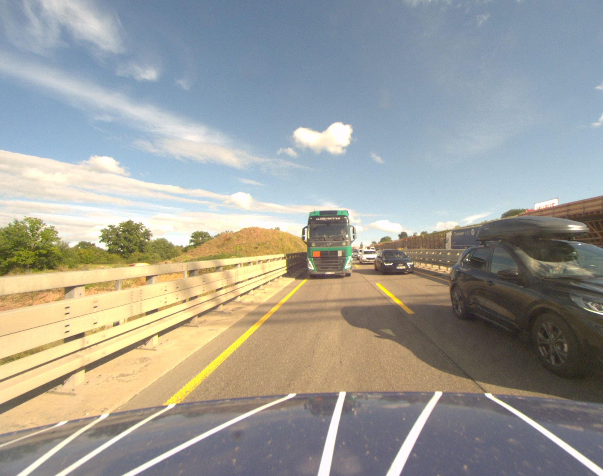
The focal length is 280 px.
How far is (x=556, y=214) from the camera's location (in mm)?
25510

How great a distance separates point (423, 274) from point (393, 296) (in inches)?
290

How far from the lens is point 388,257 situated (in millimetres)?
18830

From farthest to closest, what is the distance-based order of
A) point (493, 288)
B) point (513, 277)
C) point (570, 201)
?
point (570, 201) → point (513, 277) → point (493, 288)

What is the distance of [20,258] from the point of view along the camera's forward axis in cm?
8527

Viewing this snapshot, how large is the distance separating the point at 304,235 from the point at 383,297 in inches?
278

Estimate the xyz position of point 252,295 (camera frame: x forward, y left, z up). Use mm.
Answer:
(10189, 1592, -2002)

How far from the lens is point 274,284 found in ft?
44.8

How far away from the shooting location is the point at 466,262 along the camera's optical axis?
561cm

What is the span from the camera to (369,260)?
89.2ft

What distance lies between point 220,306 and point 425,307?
5364 mm

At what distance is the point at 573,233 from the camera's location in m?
25.5

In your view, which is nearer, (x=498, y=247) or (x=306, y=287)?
(x=498, y=247)

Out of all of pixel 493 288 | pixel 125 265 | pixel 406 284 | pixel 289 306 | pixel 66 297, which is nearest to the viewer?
pixel 66 297

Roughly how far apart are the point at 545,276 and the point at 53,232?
11175 centimetres

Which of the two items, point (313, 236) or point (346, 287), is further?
point (313, 236)

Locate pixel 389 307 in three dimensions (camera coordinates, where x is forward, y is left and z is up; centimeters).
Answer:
(780, -260, -198)

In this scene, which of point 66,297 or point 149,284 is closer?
point 66,297

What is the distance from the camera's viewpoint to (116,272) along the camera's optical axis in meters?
62.1

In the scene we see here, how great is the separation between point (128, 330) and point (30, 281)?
63.3 m

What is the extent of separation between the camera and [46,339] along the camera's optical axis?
3067mm

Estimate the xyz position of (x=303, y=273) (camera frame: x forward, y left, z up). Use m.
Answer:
(19.38, -0.33, -2.41)

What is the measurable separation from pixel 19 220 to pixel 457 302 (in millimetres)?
114215
